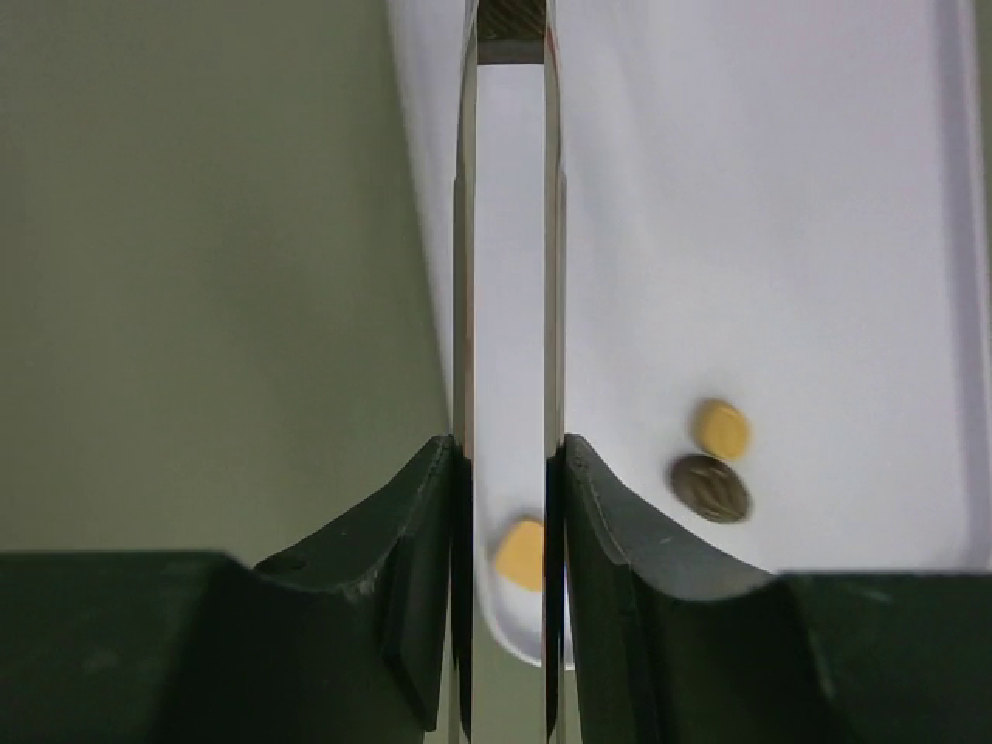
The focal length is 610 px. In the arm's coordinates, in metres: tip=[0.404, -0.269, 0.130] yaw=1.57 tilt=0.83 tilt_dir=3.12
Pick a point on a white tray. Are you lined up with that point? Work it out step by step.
White tray: at (806, 186)
Going straight down, the gripper lands at: (506, 407)
Gap right in the image: about 0.125 m
Gap up in the image: about 0.091 m
Image right, in the arm's axes = (cos(yaw), sin(yaw)) = (cos(1.57), sin(1.57)) = (0.001, 1.000)
Image up, in the arm's axes = (-sin(yaw), cos(yaw)) = (-1.000, 0.001)
Move = gap right * image right + gap up * image up = 0.125 * (0.001, 1.000) + 0.091 * (-1.000, 0.001) = (-0.091, 0.125) m
Target = tip + move = (0.404, -0.269) + (-0.091, 0.125) = (0.313, -0.144) m
Length of the move = sqrt((-0.091)^2 + 0.125^2) = 0.155 m
Lined up (within 0.02 m)? 0.155 >= 0.02, so no
